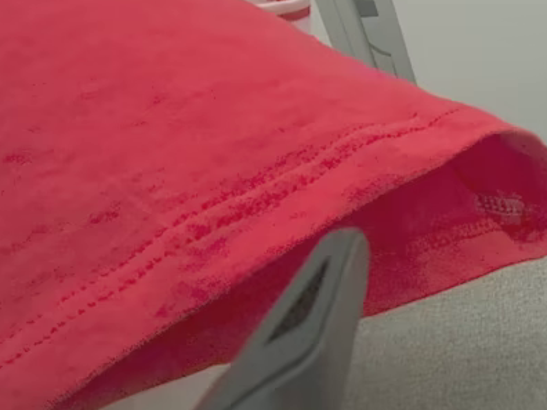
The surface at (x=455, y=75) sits six hundred ninety-six millimetres from the camera.
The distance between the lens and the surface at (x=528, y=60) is six hundred sixty-two millimetres.
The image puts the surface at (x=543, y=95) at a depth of six hundred seventy-seven millimetres.
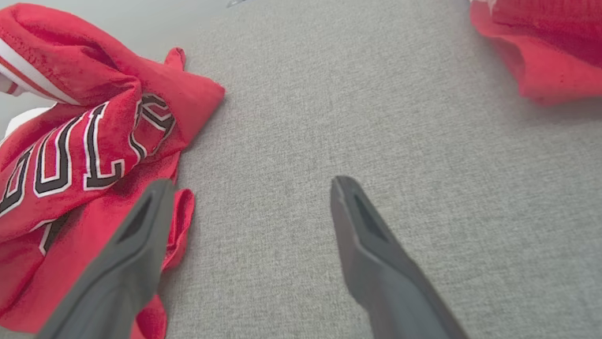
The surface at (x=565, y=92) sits one hundred sixty-two millimetres from the camera.
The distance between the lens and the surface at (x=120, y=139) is two hundred seventeen millimetres.
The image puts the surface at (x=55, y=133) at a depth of two hundred twenty-one millimetres.
